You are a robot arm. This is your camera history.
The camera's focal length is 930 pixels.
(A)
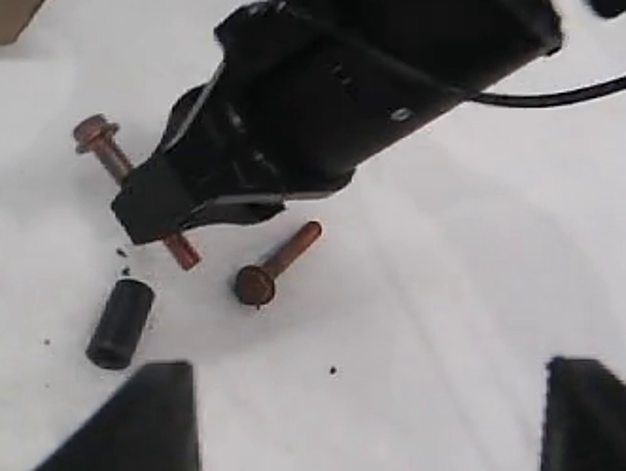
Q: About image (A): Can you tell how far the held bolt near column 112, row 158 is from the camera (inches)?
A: around 16.2 inches
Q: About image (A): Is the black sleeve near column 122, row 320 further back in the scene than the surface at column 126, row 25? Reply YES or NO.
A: NO
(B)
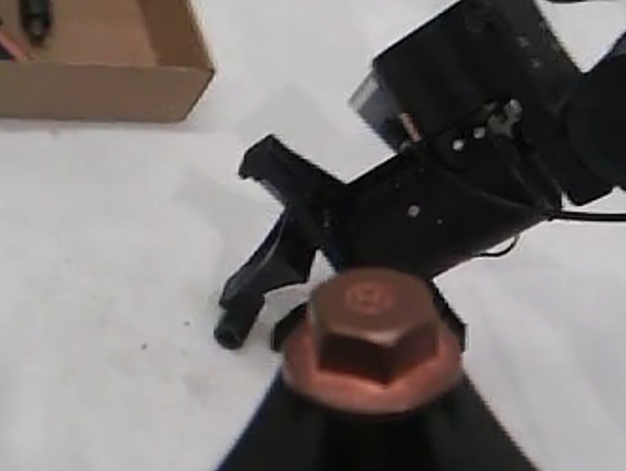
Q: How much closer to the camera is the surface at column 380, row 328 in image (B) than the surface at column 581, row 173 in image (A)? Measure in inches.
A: 24.3 inches
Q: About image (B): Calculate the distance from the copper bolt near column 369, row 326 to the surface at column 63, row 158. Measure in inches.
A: around 18.3 inches
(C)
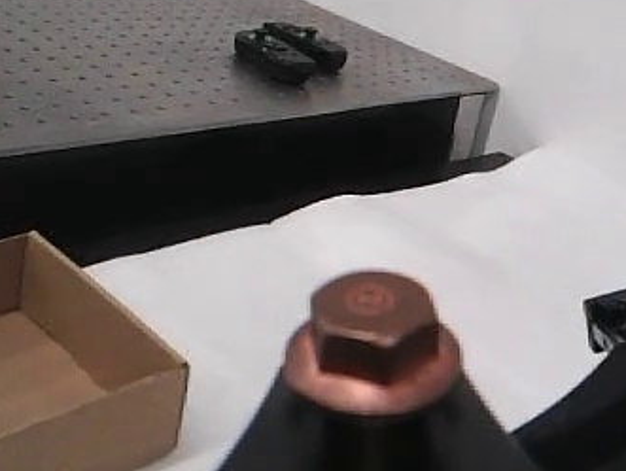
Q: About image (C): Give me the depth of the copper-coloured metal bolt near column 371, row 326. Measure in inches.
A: around 3.9 inches
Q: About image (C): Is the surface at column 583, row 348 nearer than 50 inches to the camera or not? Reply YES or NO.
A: YES
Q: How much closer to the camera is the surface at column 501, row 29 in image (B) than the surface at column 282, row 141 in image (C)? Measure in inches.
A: 16.2 inches
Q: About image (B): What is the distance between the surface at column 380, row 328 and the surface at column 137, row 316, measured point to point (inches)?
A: around 16.5 inches
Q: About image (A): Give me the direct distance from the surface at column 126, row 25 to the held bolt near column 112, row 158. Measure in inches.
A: around 4.1 inches
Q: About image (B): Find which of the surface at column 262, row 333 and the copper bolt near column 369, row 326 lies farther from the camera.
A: the surface at column 262, row 333
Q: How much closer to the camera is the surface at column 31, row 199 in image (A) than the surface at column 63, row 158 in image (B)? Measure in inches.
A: 5.4 inches
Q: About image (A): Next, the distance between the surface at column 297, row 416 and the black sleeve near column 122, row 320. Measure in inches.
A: around 3.9 inches
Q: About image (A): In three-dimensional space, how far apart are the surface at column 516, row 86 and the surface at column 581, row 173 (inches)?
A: around 3.3 inches
